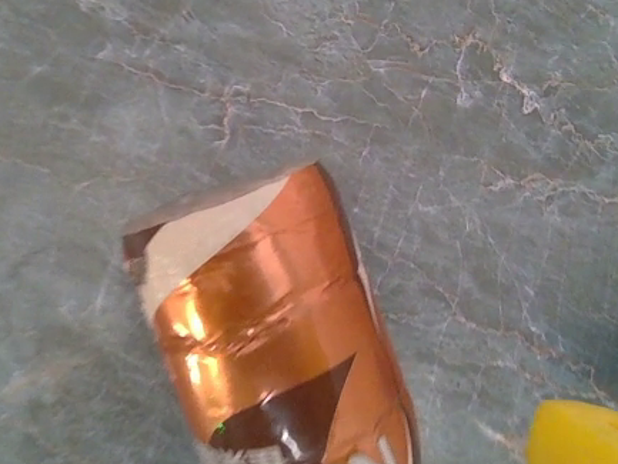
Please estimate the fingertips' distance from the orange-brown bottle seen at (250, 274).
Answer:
3.4 cm
